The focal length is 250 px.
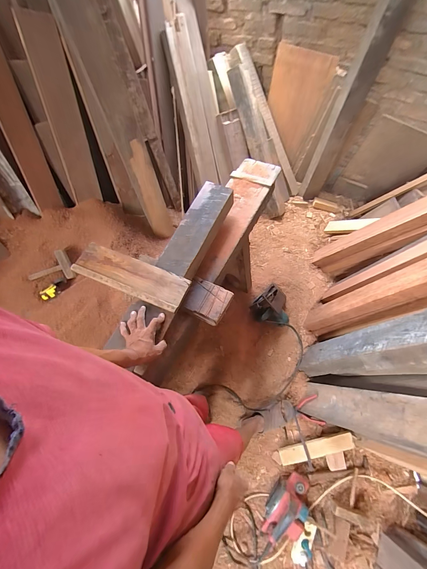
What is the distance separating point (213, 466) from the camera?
21.26 inches

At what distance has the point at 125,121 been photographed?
3.045 feet

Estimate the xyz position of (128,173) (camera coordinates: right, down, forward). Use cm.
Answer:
(-35.5, -46.3, 108.4)

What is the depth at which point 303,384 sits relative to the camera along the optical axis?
1224 mm

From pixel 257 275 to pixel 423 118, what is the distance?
1.240m

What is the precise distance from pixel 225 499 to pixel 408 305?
84.6 cm

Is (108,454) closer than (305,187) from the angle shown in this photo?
Yes

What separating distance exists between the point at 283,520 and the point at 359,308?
0.880 meters

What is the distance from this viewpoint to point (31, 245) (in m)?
0.958

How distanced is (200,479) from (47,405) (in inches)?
15.20

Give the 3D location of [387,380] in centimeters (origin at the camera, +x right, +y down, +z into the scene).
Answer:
(66.4, 36.7, 92.0)

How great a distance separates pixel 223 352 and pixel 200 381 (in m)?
0.198

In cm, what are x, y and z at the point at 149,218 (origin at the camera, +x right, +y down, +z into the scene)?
(-30.8, -31.5, 124.5)

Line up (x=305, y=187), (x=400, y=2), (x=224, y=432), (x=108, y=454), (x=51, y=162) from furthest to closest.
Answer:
1. (x=305, y=187)
2. (x=400, y=2)
3. (x=51, y=162)
4. (x=224, y=432)
5. (x=108, y=454)

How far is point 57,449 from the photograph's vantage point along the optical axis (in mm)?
211

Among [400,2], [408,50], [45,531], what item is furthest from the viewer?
[408,50]

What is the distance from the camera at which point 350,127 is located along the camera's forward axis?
59.08 inches

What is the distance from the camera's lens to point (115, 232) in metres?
1.069

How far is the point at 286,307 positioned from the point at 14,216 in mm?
1324

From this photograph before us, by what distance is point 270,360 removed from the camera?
1.336 m

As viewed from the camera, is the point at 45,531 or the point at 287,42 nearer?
the point at 45,531

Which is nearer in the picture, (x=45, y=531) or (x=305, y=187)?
(x=45, y=531)

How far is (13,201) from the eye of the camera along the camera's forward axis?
92.3 cm
